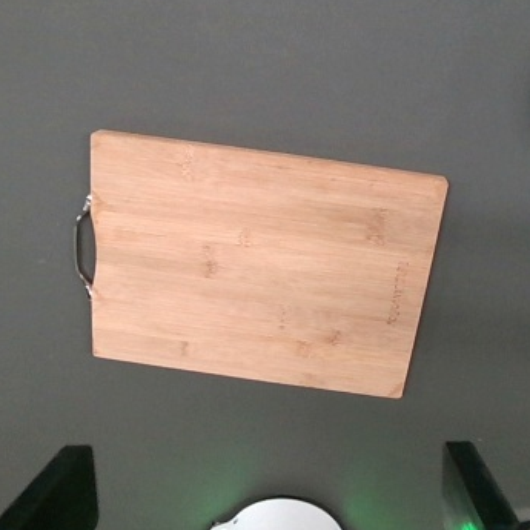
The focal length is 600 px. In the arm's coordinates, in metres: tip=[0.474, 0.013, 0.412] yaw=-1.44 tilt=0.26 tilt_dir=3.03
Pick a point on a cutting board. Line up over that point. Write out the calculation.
Cutting board: pixel (260, 268)
Spot straight below the gripper: (323, 177)
Gap right in the picture ≈ -0.063 m
Gap up in the picture ≈ -0.090 m
Picture right, in the arm's axes = (cos(yaw), sin(yaw)) = (cos(-1.44), sin(-1.44)) = (0.130, -0.991)
Picture up, in the arm's axes = (-sin(yaw), cos(yaw)) = (0.991, 0.130)
Move = gap right × picture right + gap up × picture up = -0.063 × (0.130, -0.991) + (-0.090) × (0.991, 0.130) = (-0.097, 0.051) m
New position = tip + move = (0.474, 0.013) + (-0.097, 0.051) = (0.377, 0.064) m
Length of the move = √((-0.097)² + 0.051²) = 0.110 m
Lined up already (within 0.02 m)? 0.110 ≥ 0.02, so no
